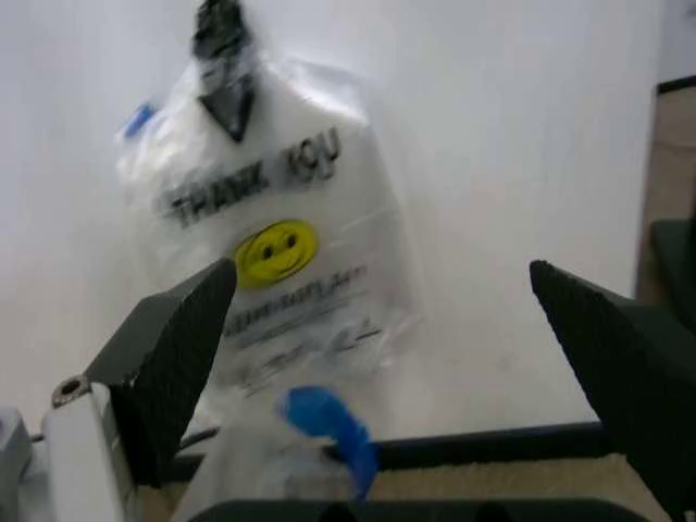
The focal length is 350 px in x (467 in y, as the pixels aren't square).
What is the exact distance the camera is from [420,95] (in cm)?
44.9

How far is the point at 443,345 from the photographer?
0.552m

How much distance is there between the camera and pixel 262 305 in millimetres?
508

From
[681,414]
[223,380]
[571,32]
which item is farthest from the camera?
[223,380]

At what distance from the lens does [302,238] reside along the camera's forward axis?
494mm

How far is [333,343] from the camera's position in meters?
0.525

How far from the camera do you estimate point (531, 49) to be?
418 mm

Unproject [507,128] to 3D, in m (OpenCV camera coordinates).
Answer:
(0.208, -0.127, 0.448)

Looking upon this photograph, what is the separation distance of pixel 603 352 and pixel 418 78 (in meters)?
0.402

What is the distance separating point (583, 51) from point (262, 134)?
0.395 metres

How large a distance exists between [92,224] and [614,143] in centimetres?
76.1

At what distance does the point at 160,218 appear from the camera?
0.471m

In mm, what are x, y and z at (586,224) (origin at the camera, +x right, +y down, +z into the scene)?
(326, -37, 470)

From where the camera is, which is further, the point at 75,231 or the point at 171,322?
the point at 75,231

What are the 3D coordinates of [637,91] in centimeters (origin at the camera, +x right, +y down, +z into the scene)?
(35.1, -15.1, 41.6)

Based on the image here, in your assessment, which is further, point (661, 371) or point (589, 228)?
point (589, 228)

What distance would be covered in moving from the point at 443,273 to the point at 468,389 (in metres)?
0.164

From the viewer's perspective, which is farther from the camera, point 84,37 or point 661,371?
point 84,37

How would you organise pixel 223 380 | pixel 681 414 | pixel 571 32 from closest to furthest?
pixel 681 414 → pixel 571 32 → pixel 223 380

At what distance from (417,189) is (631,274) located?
0.310 metres

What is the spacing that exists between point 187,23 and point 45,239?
1.270 ft

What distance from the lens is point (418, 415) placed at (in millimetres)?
599

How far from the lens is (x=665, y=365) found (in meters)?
0.073
